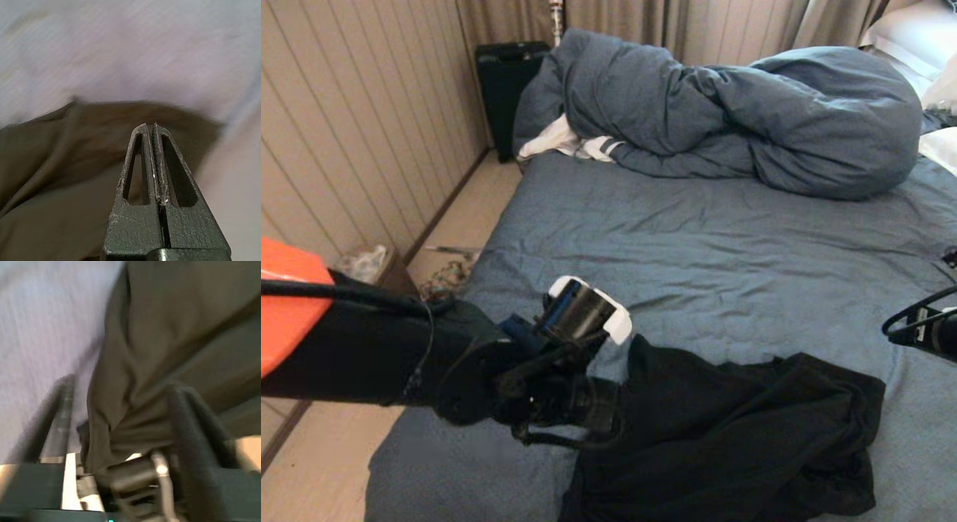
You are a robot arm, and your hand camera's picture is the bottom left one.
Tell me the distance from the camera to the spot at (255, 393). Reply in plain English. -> It's about 10.4 in away.
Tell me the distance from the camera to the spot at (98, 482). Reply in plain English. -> It's about 28.3 in away.
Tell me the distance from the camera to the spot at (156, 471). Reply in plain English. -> It's about 28.7 in away.
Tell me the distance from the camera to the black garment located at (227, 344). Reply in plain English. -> It's about 9.4 in away.
